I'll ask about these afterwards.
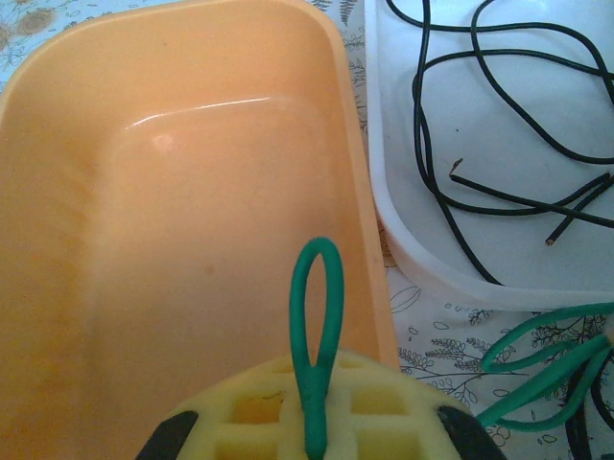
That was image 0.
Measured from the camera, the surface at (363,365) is 0.08 meters away.
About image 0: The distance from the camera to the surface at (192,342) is 0.18 meters.
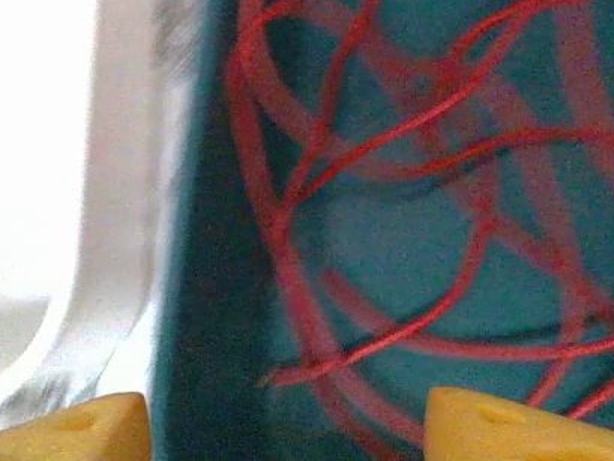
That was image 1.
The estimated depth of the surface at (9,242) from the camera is 0.27 meters.
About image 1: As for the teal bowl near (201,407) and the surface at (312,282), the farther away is the surface at (312,282).
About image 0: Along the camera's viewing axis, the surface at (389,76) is 0.23 meters out.
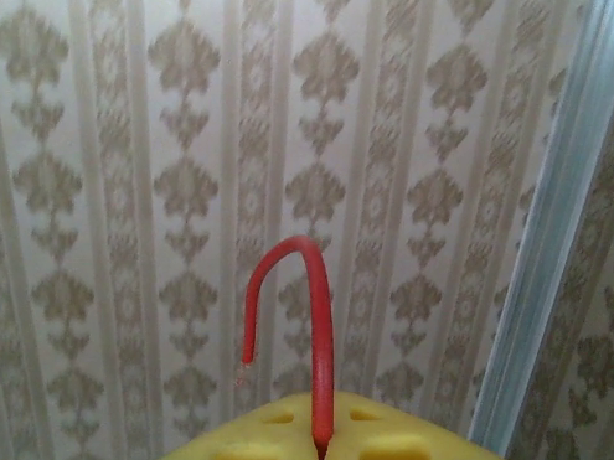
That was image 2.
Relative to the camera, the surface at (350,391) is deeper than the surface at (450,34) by 0.17 meters.
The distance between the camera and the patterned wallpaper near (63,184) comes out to 0.51 meters.
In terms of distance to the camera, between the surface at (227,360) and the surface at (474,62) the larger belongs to the surface at (227,360).
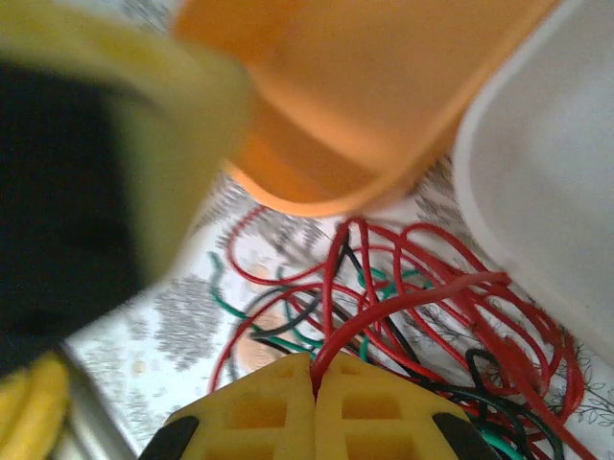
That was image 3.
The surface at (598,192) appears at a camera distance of 0.17 meters.
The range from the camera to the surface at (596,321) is 0.16 meters.
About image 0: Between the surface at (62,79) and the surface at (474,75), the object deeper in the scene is the surface at (474,75).
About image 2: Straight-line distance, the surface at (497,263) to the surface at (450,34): 0.29 meters.
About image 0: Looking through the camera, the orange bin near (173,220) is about 0.21 meters away.
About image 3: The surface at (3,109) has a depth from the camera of 0.03 meters.
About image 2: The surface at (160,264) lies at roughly 0.56 meters from the camera.
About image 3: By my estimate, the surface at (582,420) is 0.16 meters from the camera.
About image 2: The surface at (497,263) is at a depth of 0.61 meters.
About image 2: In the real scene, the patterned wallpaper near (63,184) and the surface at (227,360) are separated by 0.29 meters, point to point.
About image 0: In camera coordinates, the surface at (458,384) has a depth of 0.17 meters.
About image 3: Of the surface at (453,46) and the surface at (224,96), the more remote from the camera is the surface at (453,46).
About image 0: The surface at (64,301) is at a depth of 0.19 meters.
